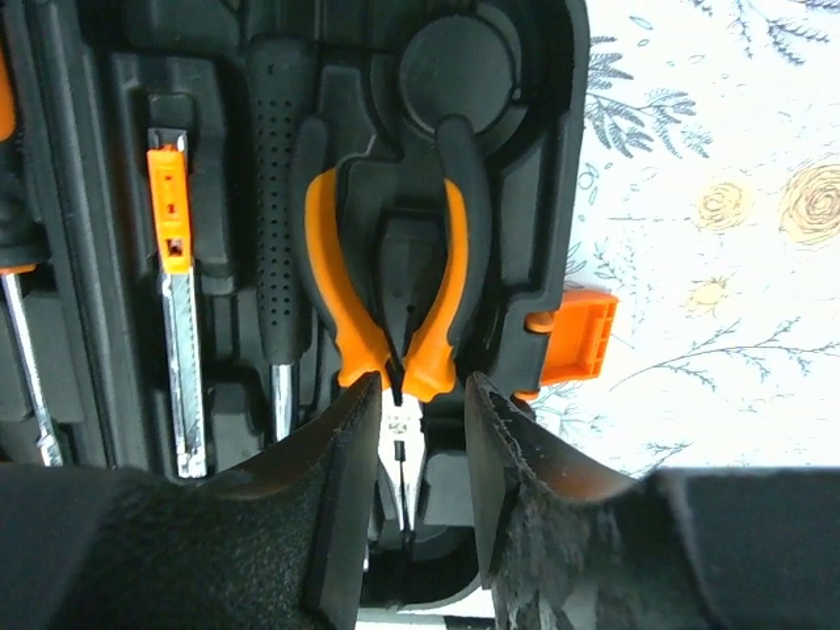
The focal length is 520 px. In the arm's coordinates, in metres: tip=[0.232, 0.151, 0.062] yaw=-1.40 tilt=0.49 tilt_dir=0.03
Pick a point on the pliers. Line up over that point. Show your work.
Pliers: pixel (362, 344)
Where the gripper would land: (418, 354)
Error right in the picture ≈ -0.018 m
Error up in the picture ≈ 0.002 m
Picture right, in the arm's axes = (cos(yaw), sin(yaw)) = (cos(-1.40), sin(-1.40)) = (0.170, -0.985)
Picture up, in the arm's axes = (-sin(yaw), cos(yaw)) = (0.985, 0.170)
Move = error right × picture right + error up × picture up = -0.018 × (0.170, -0.985) + 0.002 × (0.985, 0.170) = (-0.001, 0.018) m
Goal = tip + move = (0.232, 0.151) + (-0.001, 0.018) = (0.231, 0.169) m
Length of the move = √((-0.001)² + 0.018²) = 0.018 m
Lined up before the move (within 0.02 m)? 0.018 < 0.02, so yes
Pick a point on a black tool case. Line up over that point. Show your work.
Black tool case: pixel (226, 71)
Where the gripper would land: (418, 354)
Error right in the picture ≈ -0.055 m
Error up in the picture ≈ 0.086 m
Picture right, in the arm's axes = (cos(yaw), sin(yaw)) = (cos(-1.40), sin(-1.40)) = (0.170, -0.985)
Picture up, in the arm's axes = (-sin(yaw), cos(yaw)) = (0.985, 0.170)
Move = error right × picture right + error up × picture up = -0.055 × (0.170, -0.985) + 0.086 × (0.985, 0.170) = (0.075, 0.069) m
Goal = tip + move = (0.232, 0.151) + (0.075, 0.069) = (0.307, 0.220) m
Length of the move = √(0.075² + 0.069²) = 0.102 m
Lined up before the move (within 0.02 m)? 0.102 ≥ 0.02, so no
